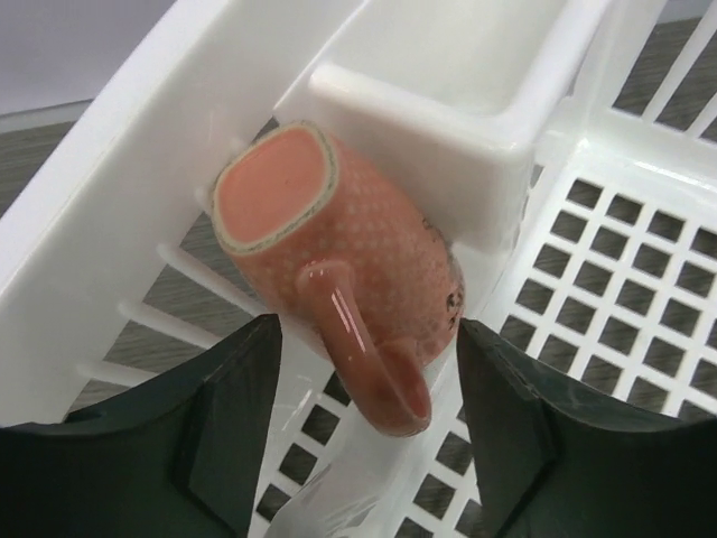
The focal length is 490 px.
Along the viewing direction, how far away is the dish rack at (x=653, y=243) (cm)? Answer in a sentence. The range from the camera to the dish rack at (x=653, y=243) is 22.2 centimetres.
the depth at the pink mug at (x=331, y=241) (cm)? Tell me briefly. The depth of the pink mug at (x=331, y=241) is 13.5 centimetres.
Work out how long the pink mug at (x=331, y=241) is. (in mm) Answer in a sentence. Taking its longest dimension, the pink mug at (x=331, y=241) measures about 94 millimetres.
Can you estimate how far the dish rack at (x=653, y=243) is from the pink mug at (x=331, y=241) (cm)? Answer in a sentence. Measured point to point, the pink mug at (x=331, y=241) and the dish rack at (x=653, y=243) are 16.6 centimetres apart.
